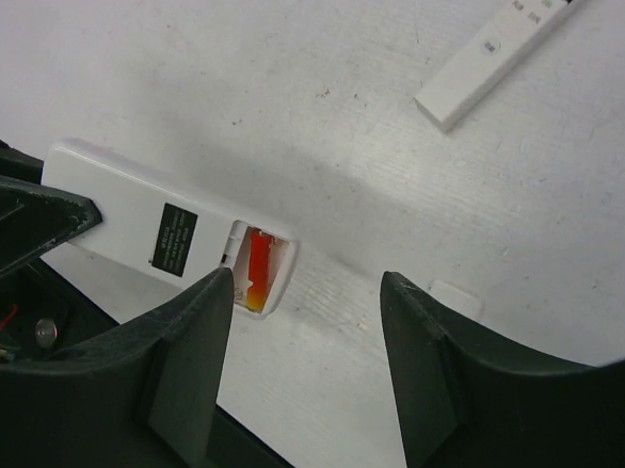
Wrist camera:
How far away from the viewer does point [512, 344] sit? About 82 millimetres.
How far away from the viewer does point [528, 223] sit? About 269 millimetres.
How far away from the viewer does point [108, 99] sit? About 411 millimetres.
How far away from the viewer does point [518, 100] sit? About 274 millimetres.
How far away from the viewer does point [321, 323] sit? About 319 millimetres.
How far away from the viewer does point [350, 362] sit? About 309 millimetres.
